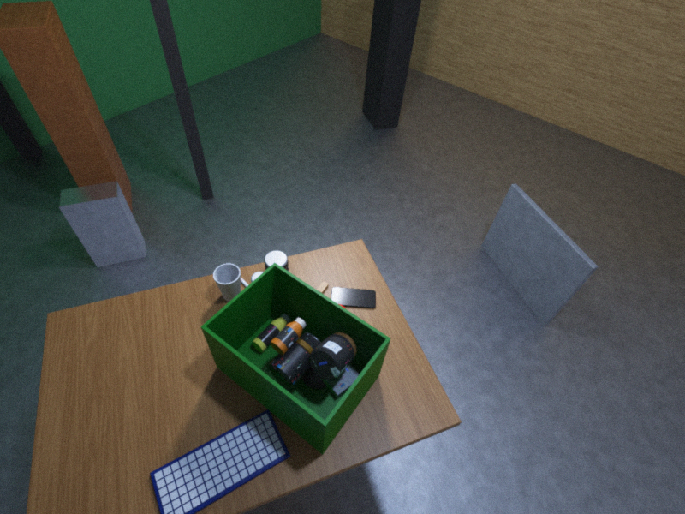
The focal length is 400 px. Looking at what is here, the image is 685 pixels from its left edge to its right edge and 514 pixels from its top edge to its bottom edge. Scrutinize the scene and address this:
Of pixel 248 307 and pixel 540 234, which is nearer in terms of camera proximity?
pixel 248 307

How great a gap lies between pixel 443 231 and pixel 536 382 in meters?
1.12

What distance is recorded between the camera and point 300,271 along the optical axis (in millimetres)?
1363

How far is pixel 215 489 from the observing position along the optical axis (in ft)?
3.00

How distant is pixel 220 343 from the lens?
93.4cm

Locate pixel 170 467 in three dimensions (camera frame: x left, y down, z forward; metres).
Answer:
(0.406, 0.497, 0.939)

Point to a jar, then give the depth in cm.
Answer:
[291,363], 97.7 cm

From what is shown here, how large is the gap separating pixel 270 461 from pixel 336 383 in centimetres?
24.8

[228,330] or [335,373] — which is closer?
[335,373]

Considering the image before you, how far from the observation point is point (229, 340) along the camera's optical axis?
1.09 metres

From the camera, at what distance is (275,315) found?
4.064ft

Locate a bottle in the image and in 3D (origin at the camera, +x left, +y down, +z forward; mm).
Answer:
[288, 336], at (135, 197, 986)

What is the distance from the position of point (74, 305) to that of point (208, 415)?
5.342ft

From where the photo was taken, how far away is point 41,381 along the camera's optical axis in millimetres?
1063

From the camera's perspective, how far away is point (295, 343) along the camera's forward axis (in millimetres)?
1011

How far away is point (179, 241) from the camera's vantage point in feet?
8.35

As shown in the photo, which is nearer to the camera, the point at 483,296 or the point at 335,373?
the point at 335,373

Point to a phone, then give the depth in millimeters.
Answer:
[354, 297], 1296 millimeters

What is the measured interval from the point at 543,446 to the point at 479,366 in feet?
1.48

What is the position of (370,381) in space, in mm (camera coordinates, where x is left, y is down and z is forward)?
(-73, 327, 1043)
